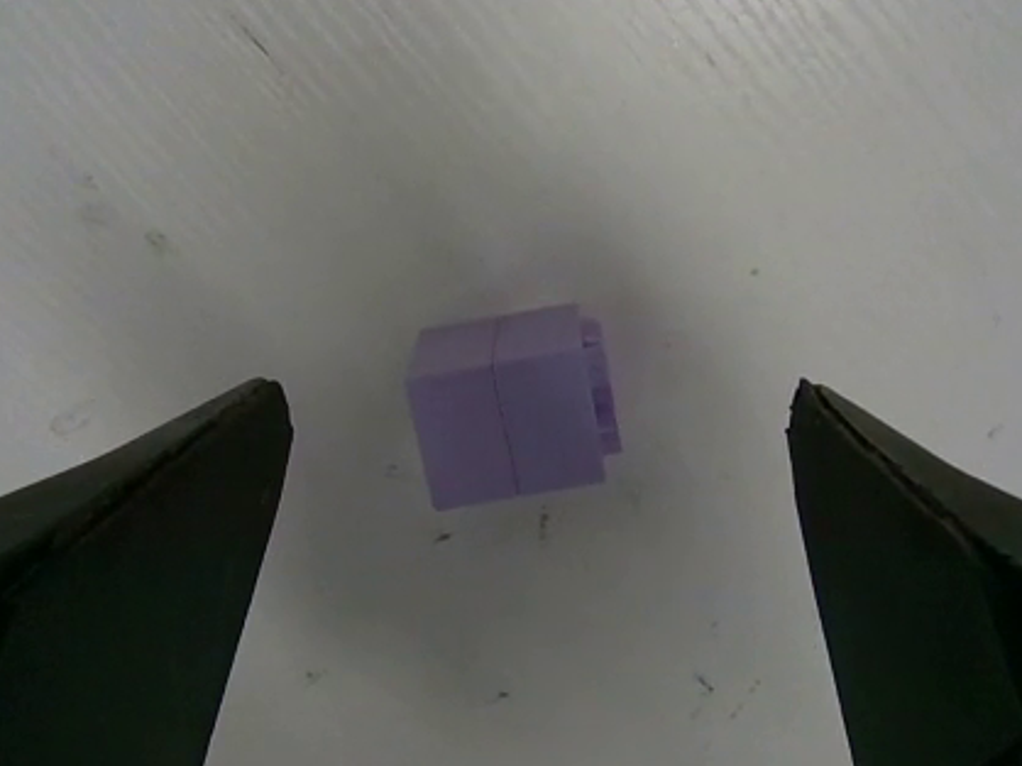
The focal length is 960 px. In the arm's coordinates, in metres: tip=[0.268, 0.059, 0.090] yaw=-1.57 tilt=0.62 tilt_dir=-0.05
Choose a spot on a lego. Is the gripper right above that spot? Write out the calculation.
Lego: at (509, 392)
Spot straight below the gripper: (539, 278)
Gap right in the image ≈ -0.006 m
Gap up in the image ≈ -0.017 m
Image right, in the arm's axes = (cos(yaw), sin(yaw)) = (cos(-1.57), sin(-1.57)) = (0.001, -1.000)
Image up, in the arm's axes = (-sin(yaw), cos(yaw)) = (1.000, 0.001)
Move = gap right · image right + gap up · image up = -0.006 · (0.001, -1.000) + (-0.017) · (1.000, 0.001) = (-0.017, 0.006) m
Target = tip + move = (0.268, 0.059) + (-0.017, 0.006) = (0.251, 0.065) m
Distance to move = √((-0.017)² + 0.006²) = 0.018 m
Lined up (within 0.02 m)? 0.018 < 0.02, so yes
